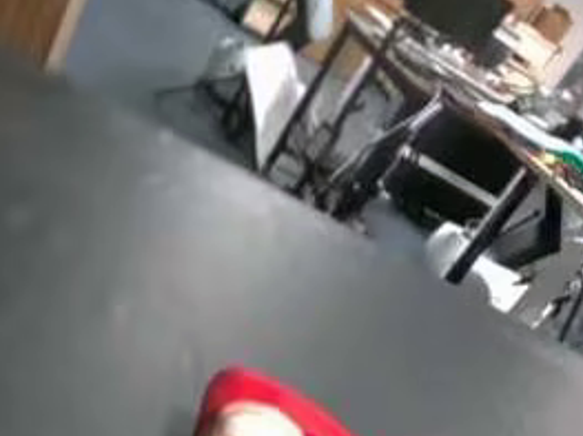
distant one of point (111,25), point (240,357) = point (111,25)
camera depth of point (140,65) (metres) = 3.599
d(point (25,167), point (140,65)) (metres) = 3.328
